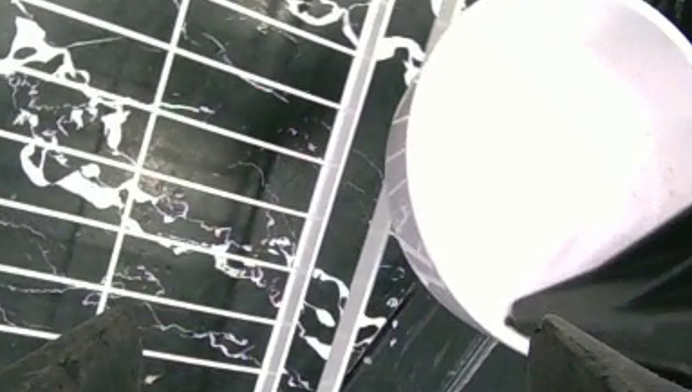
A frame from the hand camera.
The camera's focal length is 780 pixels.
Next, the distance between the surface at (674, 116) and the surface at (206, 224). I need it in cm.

It's about 23.3 centimetres.

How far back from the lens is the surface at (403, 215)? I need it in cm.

It's 20.8 centimetres away.

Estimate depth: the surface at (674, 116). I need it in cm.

The camera is 24.4 centimetres from the surface at (674, 116).

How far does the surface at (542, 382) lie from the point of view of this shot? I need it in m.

It's about 0.134 metres away.

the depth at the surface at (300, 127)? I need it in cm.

40.6 centimetres.

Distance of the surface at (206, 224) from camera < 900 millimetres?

yep

